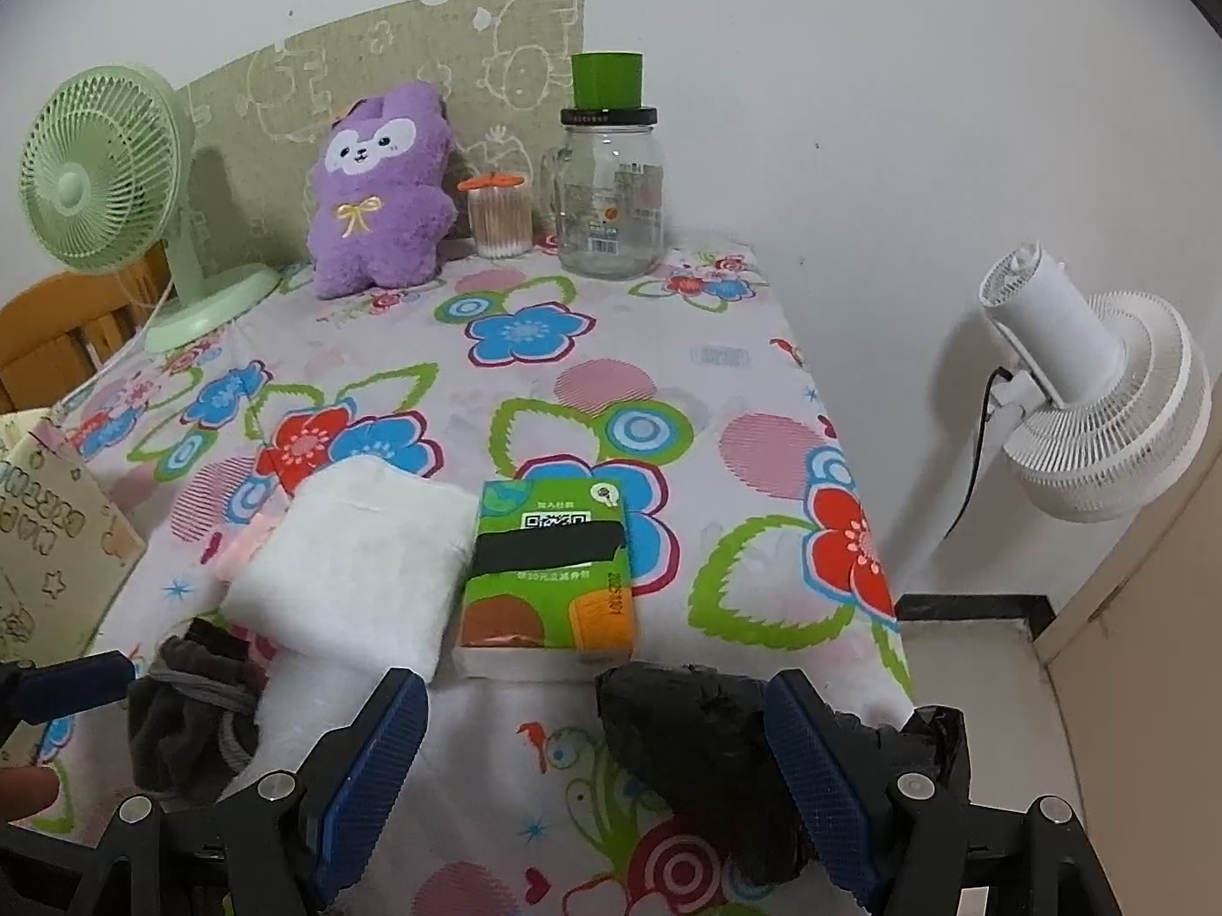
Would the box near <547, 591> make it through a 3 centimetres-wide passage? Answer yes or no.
No
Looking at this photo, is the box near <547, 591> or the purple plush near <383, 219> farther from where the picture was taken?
The purple plush
